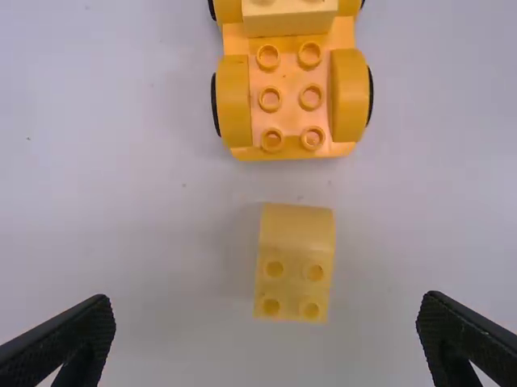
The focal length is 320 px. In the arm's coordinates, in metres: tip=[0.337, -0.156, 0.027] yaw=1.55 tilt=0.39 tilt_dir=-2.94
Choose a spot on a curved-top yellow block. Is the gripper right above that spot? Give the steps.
Curved-top yellow block: at (294, 261)
Where the gripper would land: (275, 271)
Error right in the picture ≈ 0.008 m
Error up in the picture ≈ 0.004 m
Picture right, in the arm's axes = (cos(yaw), sin(yaw)) = (cos(1.55), sin(1.55)) = (0.021, 1.000)
Picture up, in the arm's axes = (-sin(yaw), cos(yaw)) = (-1.000, 0.021)
Move = error right * picture right + error up * picture up = 0.008 * (0.021, 1.000) + 0.004 * (-1.000, 0.021) = (-0.004, 0.008) m
Target = tip + move = (0.337, -0.156) + (-0.004, 0.008) = (0.333, -0.148) m
Length of the move = sqrt((-0.004)^2 + 0.008^2) = 0.009 m
Lined up (within 0.02 m)? 0.009 < 0.02, so yes
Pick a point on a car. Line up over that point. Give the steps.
Car: at (291, 105)
Where the gripper would land: (275, 271)
Error right in the picture ≈ 0.008 m
Error up in the picture ≈ 0.067 m
Picture right, in the arm's axes = (cos(yaw), sin(yaw)) = (cos(1.55), sin(1.55)) = (0.021, 1.000)
Picture up, in the arm's axes = (-sin(yaw), cos(yaw)) = (-1.000, 0.021)
Move = error right * picture right + error up * picture up = 0.008 * (0.021, 1.000) + 0.067 * (-1.000, 0.021) = (-0.067, 0.009) m
Target = tip + move = (0.337, -0.156) + (-0.067, 0.009) = (0.270, -0.147) m
Length of the move = sqrt((-0.067)^2 + 0.009^2) = 0.068 m
Lined up to begin with (within 0.02 m)? 0.068 >= 0.02, so no
